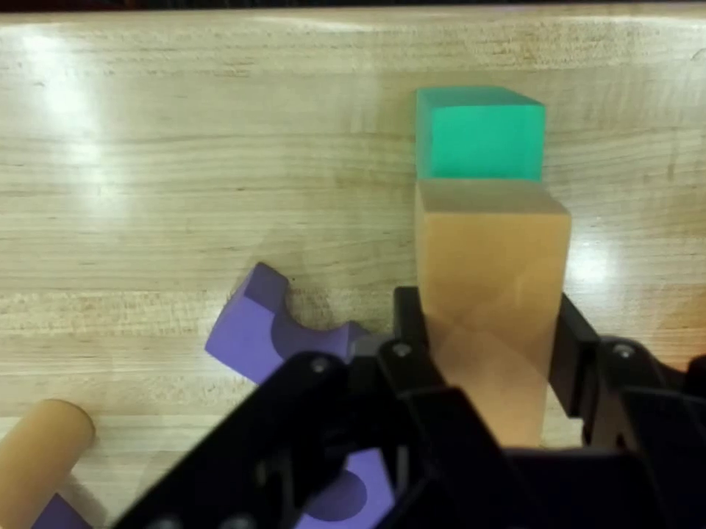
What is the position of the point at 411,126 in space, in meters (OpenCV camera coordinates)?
(0.027, -0.063, 0.244)

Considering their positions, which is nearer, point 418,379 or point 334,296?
point 418,379

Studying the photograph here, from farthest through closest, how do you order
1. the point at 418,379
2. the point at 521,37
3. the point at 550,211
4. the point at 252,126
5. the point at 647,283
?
1. the point at 647,283
2. the point at 252,126
3. the point at 521,37
4. the point at 550,211
5. the point at 418,379

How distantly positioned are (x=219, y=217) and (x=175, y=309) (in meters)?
0.058

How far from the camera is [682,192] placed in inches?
9.80

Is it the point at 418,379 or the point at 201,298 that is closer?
the point at 418,379

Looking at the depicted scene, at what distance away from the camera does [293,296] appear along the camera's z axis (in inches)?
11.09

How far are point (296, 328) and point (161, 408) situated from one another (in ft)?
0.326

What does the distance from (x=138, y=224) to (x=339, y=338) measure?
11.3 centimetres

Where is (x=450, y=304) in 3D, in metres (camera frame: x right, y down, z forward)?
(0.026, 0.011, 0.143)

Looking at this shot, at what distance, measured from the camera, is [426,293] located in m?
0.143

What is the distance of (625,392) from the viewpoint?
0.328 feet

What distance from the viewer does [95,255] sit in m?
0.278

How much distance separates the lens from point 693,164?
0.244m

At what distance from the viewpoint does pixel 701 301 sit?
0.271 metres

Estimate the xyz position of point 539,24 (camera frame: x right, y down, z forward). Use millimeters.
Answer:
(79, -102, 224)

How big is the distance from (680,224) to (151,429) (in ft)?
1.010

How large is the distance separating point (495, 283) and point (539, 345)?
24 mm

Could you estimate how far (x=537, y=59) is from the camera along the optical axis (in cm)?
22.9

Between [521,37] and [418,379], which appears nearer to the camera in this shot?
[418,379]

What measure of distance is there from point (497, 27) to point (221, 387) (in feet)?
0.759

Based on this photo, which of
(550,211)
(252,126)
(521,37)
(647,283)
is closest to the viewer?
(550,211)

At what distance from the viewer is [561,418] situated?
0.306 meters
